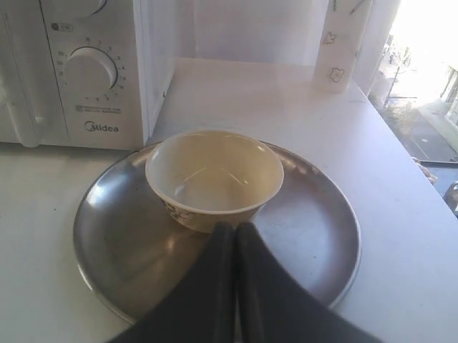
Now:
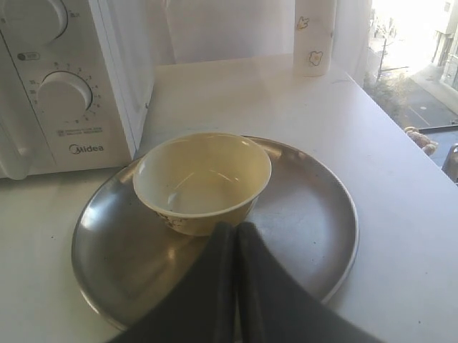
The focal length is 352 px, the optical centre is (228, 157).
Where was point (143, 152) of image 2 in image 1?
[156, 140]
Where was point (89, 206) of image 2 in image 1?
[97, 184]
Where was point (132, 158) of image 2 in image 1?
[144, 144]
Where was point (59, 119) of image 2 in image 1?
[80, 94]
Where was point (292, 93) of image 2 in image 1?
[308, 105]
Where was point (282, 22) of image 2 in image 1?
[307, 34]
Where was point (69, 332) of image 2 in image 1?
[61, 307]
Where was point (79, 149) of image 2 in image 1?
[94, 127]
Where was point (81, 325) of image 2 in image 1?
[74, 301]
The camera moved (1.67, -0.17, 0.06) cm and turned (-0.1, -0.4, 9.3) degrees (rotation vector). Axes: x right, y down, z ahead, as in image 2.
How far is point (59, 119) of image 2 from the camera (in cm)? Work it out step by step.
In image 1: (80, 94)
Lens distortion: small
With the camera's turn undone = (80, 94) rotated by (0.1, 0.4, -9.3) degrees = (75, 118)
Shift in x = 75 - 59 = 16 px
Pixels from centre = 75 - 228 = -153 px
Depth = (focal length · move right - pixels from centre · move ahead) / shift = (352 · 1.67 - (-153) · 0.06) / 16 = (587.84 - (-9.18)) / 16 = 597.02 / 16 = 37.3 cm
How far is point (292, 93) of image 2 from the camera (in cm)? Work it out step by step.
In image 1: (308, 105)
Lens distortion: small
With the camera's turn undone = (308, 105) rotated by (0.1, 0.4, -9.3) degrees = (301, 92)
Shift in x = 301 - 292 = 9 px, too small to triangulate
Depth by eye ≈ 62.8 cm
